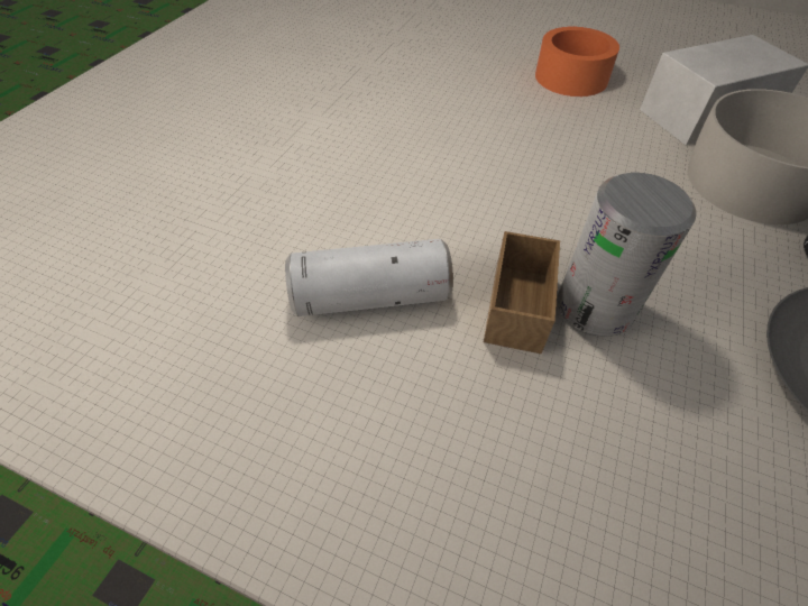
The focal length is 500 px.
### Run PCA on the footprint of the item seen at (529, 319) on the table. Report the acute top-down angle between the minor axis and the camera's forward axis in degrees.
76 deg

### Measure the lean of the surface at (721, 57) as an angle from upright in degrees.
90 deg

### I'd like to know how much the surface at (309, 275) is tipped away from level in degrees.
28 deg

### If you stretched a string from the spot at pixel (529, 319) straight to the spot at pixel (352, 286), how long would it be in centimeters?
13.9 centimetres

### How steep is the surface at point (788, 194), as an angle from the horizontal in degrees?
87 deg

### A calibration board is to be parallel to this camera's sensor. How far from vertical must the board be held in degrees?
51 deg

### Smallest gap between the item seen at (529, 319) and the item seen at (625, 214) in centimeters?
0.9 centimetres

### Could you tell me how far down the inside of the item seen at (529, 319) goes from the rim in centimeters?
4.2 centimetres

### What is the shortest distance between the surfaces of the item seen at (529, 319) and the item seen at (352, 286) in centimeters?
3.3 centimetres

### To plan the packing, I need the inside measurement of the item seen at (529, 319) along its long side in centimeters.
8.4 centimetres

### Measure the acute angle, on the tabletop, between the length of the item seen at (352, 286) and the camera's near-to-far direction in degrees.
81 deg

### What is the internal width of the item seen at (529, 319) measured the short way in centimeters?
4.2 centimetres

